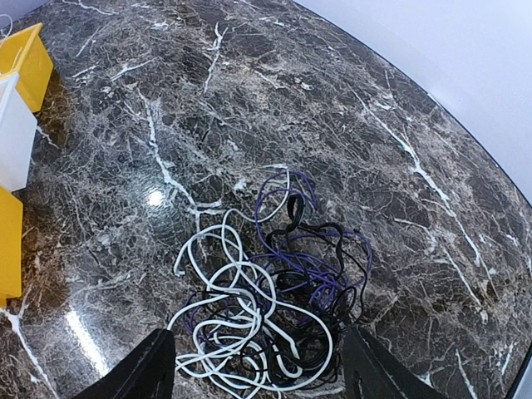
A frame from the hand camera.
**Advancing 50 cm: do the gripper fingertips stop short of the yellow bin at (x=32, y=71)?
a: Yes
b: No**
b

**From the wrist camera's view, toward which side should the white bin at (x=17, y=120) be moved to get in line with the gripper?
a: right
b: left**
a

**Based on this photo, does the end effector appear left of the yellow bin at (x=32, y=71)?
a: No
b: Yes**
a

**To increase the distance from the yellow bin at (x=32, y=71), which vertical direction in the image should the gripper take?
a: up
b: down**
b

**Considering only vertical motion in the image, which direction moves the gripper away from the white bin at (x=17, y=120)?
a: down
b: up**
a

